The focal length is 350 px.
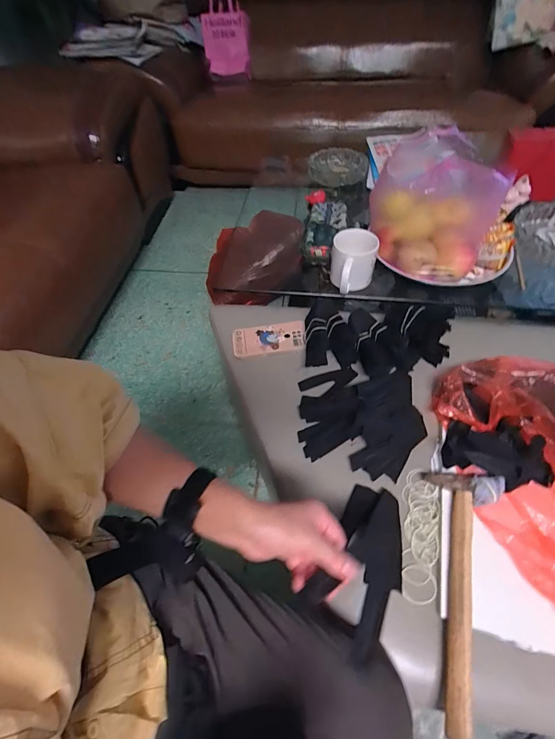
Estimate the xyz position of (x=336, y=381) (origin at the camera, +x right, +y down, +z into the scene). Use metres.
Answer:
(0.112, 0.023, 0.667)

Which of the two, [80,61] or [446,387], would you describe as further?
[80,61]

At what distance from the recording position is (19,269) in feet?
3.298

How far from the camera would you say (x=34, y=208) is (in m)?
1.068

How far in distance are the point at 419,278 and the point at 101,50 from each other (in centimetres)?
143.2

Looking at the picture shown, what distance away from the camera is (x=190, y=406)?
1.081m

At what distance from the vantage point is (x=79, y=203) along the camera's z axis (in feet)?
3.543

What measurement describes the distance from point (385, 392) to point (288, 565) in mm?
340

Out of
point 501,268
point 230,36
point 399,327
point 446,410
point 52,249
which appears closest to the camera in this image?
point 446,410

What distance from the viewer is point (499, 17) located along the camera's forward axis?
1473 millimetres

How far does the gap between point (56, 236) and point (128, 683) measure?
3.535 feet

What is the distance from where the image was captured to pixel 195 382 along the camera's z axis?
3.673ft

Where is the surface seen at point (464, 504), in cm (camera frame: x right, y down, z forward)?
(26.6, 19.3, 50.1)

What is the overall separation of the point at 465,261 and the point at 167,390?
2.887ft

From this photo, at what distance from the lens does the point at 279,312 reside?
2.580 feet

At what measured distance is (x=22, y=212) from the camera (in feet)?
3.475

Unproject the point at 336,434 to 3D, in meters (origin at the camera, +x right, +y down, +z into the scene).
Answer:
(0.100, 0.111, 0.599)

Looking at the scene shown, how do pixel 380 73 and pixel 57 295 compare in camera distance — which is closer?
pixel 57 295

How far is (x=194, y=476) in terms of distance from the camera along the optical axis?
0.366 m

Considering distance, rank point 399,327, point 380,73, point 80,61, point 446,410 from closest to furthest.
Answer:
point 446,410
point 399,327
point 80,61
point 380,73

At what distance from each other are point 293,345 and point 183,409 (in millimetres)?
511

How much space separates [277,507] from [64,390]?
0.231 m

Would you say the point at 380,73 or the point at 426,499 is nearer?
the point at 426,499
